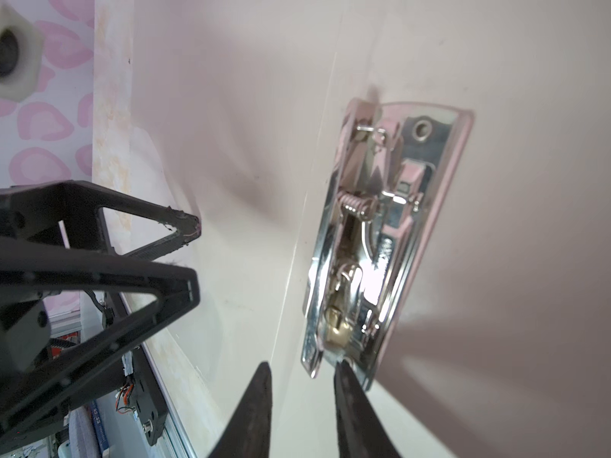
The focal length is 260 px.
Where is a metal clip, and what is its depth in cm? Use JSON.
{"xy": [374, 222], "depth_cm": 9.3}
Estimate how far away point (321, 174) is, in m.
0.107
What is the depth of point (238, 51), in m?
0.133
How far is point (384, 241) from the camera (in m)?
0.092
